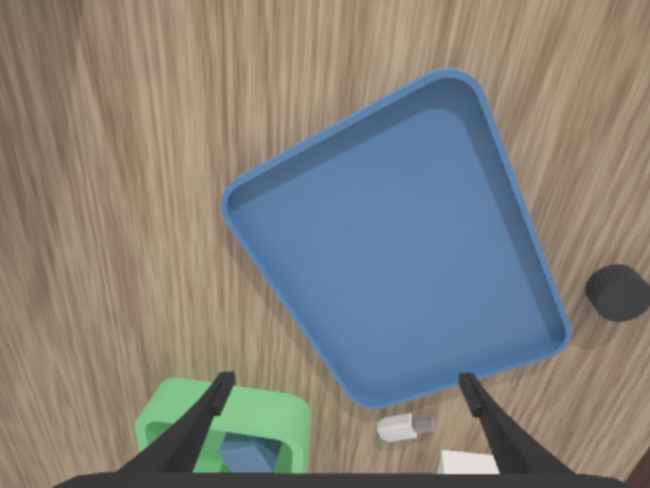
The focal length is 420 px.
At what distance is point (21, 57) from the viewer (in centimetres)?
23.7

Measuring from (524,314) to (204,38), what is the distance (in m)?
0.238

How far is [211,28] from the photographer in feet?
0.708

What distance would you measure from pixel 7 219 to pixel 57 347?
105 mm

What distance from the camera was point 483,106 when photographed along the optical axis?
20.0 centimetres

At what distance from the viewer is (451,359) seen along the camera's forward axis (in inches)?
11.01

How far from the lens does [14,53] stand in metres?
0.237

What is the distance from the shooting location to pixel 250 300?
0.939 ft

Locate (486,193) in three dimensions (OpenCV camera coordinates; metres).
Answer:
(0.089, -0.027, 0.226)

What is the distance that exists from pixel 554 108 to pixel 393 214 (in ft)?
0.315

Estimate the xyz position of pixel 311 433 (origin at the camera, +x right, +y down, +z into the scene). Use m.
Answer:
(-0.009, 0.154, 0.337)

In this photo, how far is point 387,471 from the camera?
345mm

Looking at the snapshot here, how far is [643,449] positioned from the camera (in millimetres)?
294
